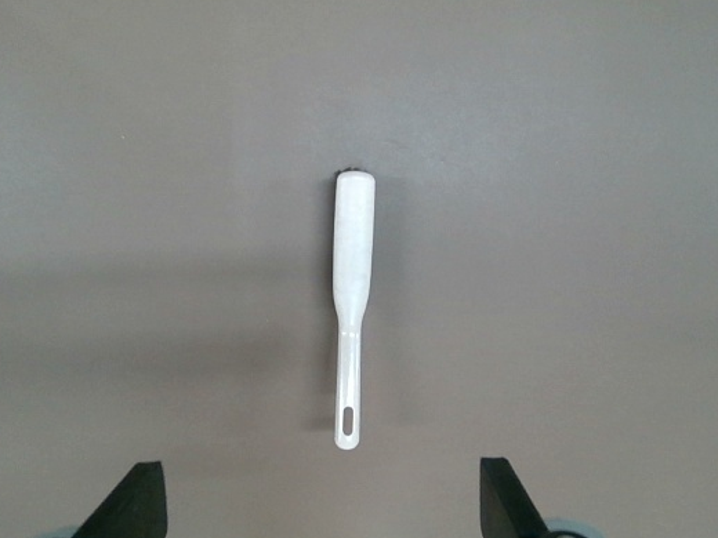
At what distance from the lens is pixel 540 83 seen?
0.572 m

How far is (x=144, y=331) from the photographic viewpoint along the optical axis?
0.586 meters

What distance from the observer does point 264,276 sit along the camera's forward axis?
58.4 cm

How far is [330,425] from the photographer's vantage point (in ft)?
2.009

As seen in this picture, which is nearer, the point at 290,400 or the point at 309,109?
the point at 309,109

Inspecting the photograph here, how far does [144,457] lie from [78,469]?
0.252 feet

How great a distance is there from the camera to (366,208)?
1.742 feet

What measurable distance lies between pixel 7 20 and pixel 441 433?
63.7 cm

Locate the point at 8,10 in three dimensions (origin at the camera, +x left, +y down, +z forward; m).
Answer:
(0.351, -0.260, 0.533)

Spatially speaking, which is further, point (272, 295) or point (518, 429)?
point (518, 429)

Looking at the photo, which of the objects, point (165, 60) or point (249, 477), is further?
point (249, 477)

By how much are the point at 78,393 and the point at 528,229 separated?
21.01 inches

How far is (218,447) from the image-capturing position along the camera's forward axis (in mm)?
608

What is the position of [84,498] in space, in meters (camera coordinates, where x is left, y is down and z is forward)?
(0.315, 0.265, 0.606)

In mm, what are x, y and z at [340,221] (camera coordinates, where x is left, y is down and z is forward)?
(18, -47, 532)

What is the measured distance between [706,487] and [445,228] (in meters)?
0.462

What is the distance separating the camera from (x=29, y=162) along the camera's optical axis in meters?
0.554

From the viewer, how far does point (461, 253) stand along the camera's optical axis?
59.3cm

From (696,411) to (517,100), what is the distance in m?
0.429

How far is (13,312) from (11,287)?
2.7 cm

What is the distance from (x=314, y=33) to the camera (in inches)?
21.73
